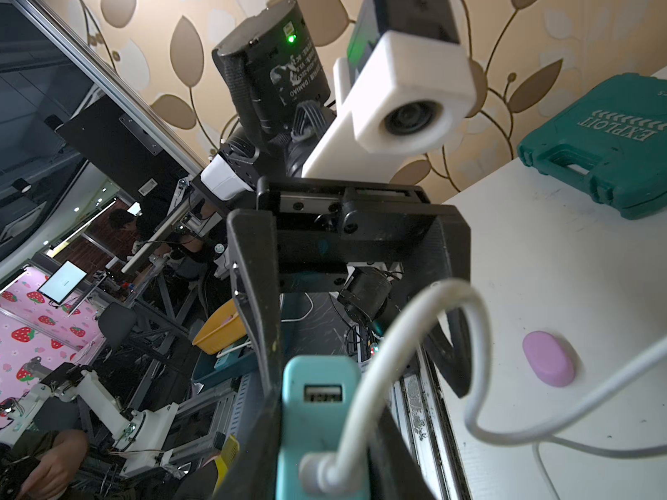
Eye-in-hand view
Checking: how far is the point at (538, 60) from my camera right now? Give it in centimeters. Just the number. 58.0
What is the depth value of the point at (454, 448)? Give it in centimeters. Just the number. 37.2
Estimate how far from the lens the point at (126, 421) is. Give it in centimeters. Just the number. 77.4
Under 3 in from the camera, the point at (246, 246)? No
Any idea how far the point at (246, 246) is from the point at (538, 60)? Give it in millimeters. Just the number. 728
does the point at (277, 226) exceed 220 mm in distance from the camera No
